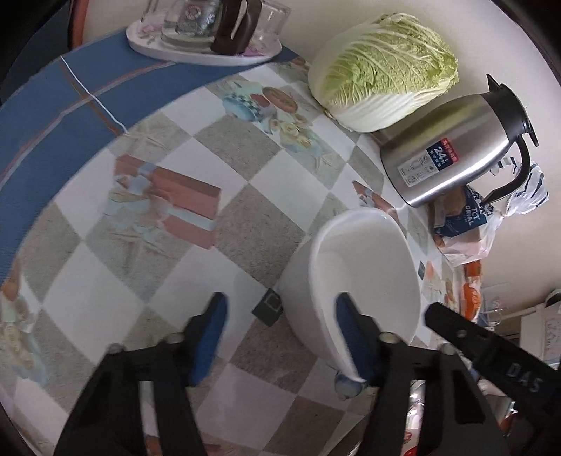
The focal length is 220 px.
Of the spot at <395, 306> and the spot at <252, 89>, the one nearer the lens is the spot at <395, 306>.
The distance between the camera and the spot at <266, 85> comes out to 0.225m.
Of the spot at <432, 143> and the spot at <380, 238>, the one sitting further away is the spot at <432, 143>.
